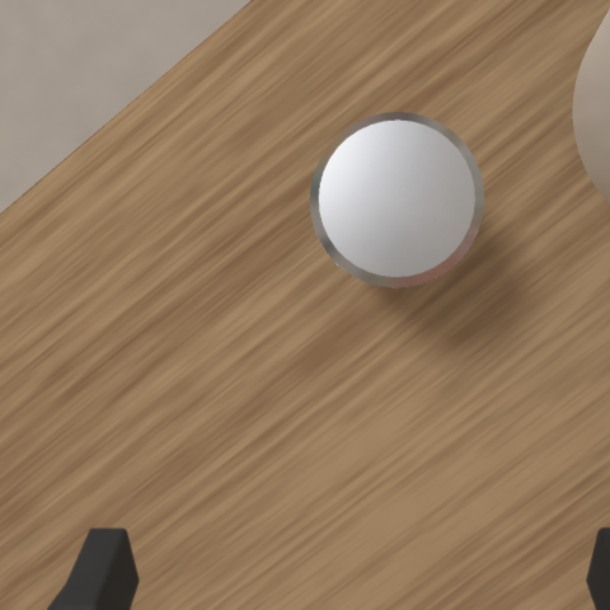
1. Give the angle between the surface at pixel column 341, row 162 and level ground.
0°.
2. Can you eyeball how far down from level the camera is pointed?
82°.
